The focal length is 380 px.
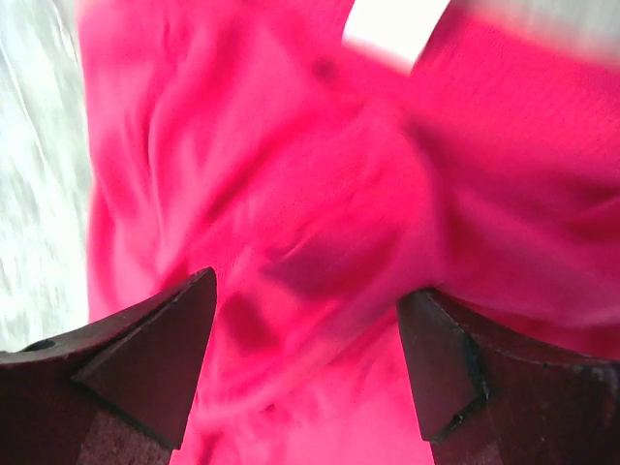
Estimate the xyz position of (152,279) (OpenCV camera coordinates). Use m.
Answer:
(-0.082, 0.024, 0.188)

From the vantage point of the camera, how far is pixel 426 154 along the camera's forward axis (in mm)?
120

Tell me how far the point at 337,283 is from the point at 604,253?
0.08 meters

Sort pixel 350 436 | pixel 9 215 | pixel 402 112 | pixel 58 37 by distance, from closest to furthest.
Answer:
pixel 402 112 < pixel 350 436 < pixel 58 37 < pixel 9 215

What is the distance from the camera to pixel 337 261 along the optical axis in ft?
0.45

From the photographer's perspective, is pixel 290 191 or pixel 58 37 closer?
pixel 290 191

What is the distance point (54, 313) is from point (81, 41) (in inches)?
7.86

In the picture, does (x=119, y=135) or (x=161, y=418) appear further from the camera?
(x=119, y=135)

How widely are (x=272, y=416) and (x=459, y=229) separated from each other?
0.13 metres

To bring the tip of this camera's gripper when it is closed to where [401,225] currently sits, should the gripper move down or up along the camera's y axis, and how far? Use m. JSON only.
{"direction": "up", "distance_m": 0.020}

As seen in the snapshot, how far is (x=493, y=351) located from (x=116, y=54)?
0.598 feet

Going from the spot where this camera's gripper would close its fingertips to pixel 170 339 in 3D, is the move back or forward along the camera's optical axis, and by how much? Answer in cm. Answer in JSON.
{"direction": "back", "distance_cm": 4.6}

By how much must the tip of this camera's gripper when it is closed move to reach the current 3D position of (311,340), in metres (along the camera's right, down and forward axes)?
(0.003, 0.025, 0.002)

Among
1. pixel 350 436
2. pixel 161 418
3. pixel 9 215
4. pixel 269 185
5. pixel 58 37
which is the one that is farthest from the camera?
pixel 9 215

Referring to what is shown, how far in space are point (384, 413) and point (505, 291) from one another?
0.239 feet

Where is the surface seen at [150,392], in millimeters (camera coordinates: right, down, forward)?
(-40, 39, 91)

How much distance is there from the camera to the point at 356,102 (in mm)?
127

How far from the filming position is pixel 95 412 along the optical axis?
69mm

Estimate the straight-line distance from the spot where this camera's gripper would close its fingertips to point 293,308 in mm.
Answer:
14

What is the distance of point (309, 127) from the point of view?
5.28 inches

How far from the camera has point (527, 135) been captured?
109 millimetres

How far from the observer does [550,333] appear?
4.61 inches

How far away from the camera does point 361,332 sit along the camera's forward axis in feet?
0.49

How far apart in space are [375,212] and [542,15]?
0.07m

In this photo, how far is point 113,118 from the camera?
0.572 feet

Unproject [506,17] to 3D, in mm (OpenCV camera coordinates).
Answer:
(55, -62, 110)

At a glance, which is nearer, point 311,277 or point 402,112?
point 402,112
